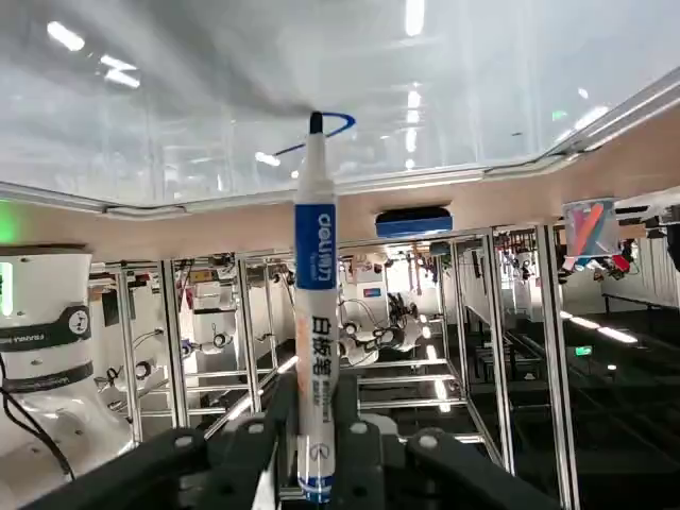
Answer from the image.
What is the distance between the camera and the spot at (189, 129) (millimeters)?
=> 152 millimeters
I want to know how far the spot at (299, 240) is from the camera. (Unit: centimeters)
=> 13.3 centimeters
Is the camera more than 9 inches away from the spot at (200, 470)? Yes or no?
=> no
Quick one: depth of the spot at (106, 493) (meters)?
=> 0.084 meters
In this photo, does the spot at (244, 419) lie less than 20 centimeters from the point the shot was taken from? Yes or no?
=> yes
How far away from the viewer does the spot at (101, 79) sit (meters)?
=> 0.107 meters
